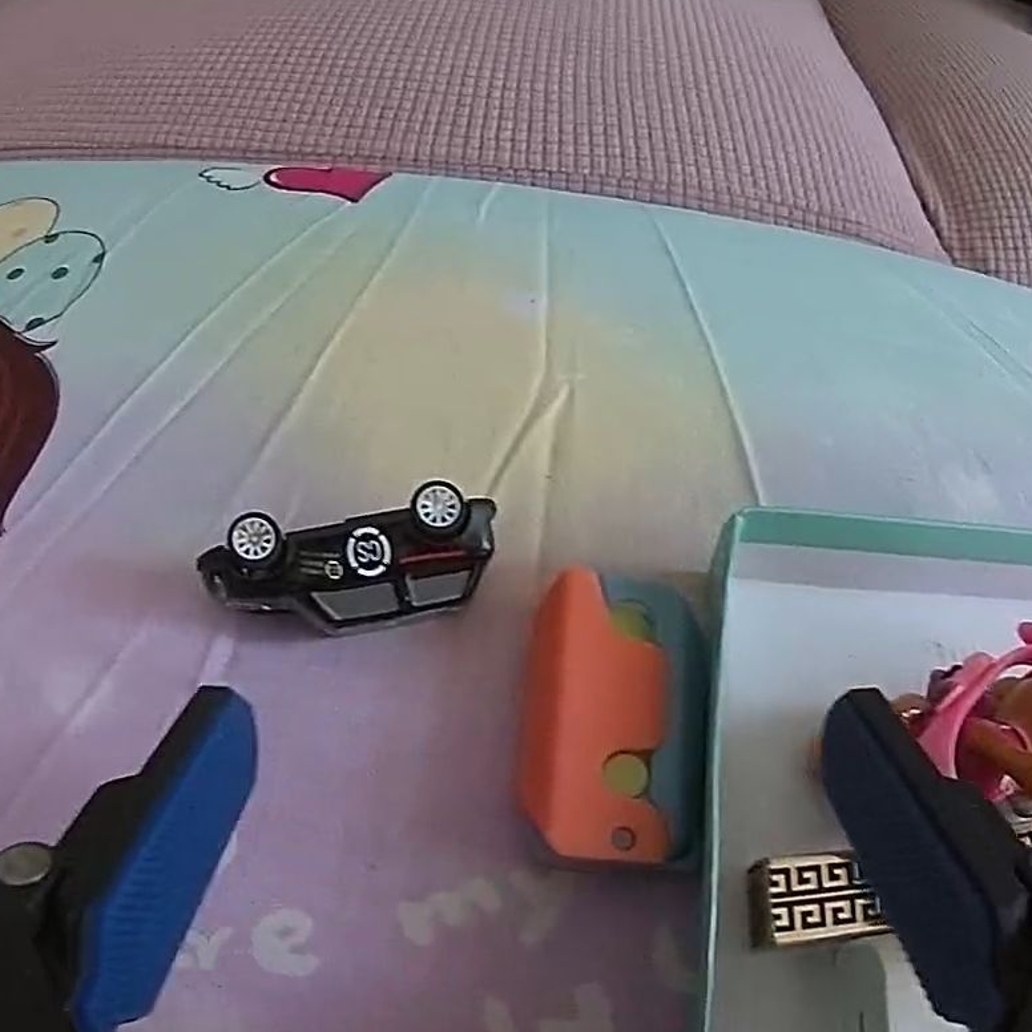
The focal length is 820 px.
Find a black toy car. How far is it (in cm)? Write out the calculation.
Location: (371, 571)
Endpoints: (206, 587), (493, 537)
Size in the image = sqrt((493 - 206)**2 + (587 - 537)**2) = 291 px
Physical size ~ 6.9 cm
Depth = focal length * physical size / size in the image = 820 * 6.9 / 291 = 19.4 cm
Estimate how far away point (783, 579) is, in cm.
21.1
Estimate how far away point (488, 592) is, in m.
0.212
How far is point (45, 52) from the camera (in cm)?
42.1
